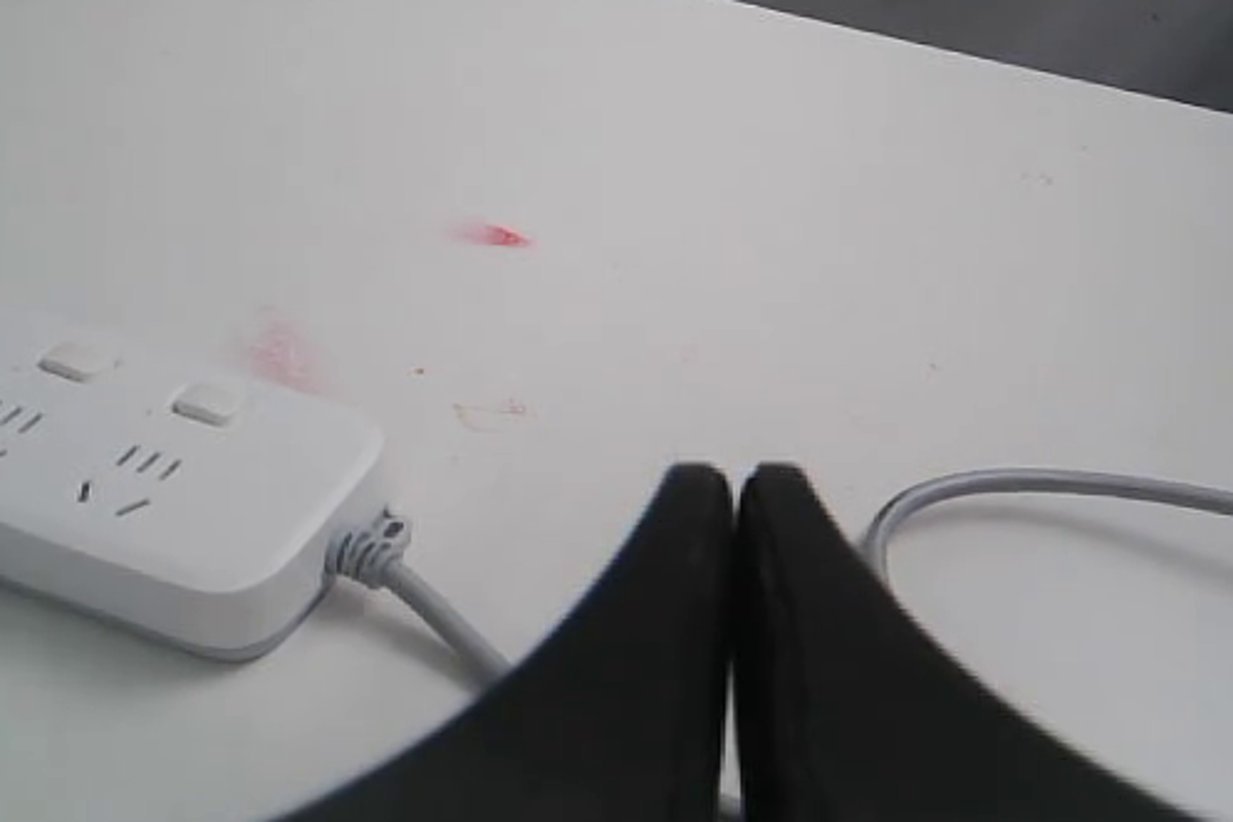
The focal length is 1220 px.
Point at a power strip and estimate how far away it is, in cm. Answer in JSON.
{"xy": [167, 496], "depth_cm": 30.7}
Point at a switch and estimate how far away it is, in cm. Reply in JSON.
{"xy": [211, 404], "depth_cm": 33.1}
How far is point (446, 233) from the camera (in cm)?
47.4
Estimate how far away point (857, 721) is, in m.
0.071
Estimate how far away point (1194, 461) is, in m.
0.422
